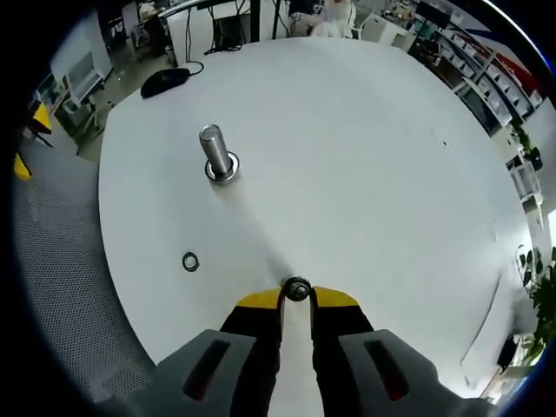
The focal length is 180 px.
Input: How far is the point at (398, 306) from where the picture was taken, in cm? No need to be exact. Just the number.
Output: 16
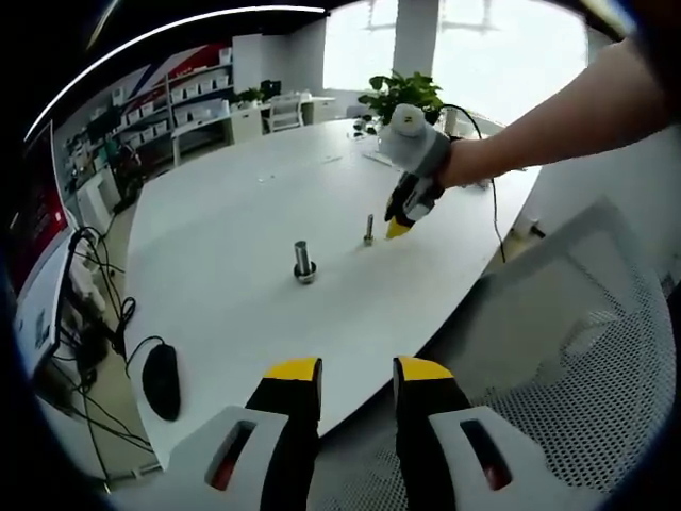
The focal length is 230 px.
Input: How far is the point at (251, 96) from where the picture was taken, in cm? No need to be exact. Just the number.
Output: 247
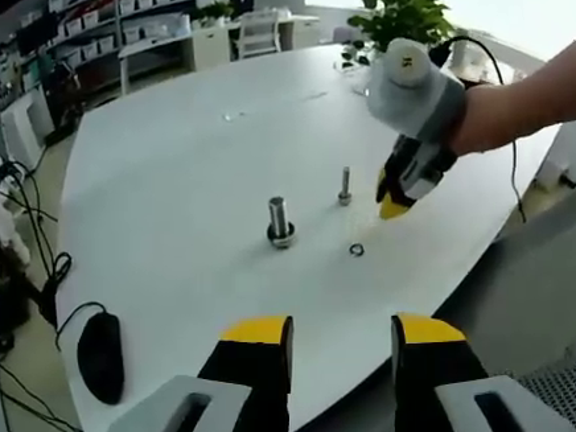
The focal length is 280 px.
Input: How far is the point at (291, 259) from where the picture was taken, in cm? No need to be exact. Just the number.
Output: 35
